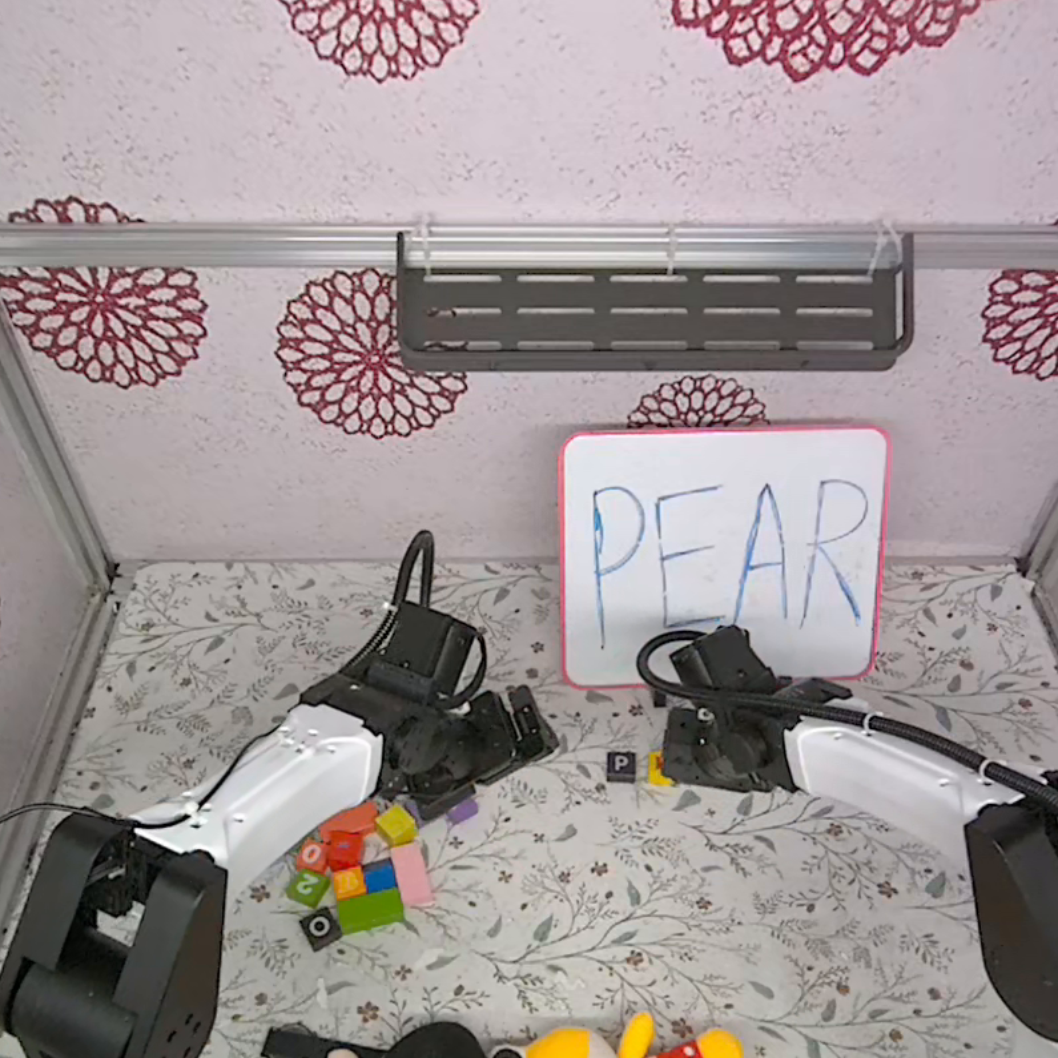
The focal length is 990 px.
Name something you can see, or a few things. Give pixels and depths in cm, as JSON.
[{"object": "dark block letter O", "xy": [318, 925], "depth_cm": 92.4}, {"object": "green long block", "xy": [370, 909], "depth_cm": 94.5}]
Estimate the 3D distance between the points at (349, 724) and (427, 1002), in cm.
36.2
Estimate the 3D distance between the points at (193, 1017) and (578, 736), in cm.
62.3
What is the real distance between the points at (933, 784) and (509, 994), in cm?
46.6
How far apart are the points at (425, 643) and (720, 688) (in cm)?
23.0
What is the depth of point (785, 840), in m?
1.00
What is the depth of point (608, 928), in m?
0.94
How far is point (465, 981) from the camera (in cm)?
90.5
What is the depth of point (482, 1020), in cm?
88.4
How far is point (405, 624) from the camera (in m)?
0.74
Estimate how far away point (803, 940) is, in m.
0.93
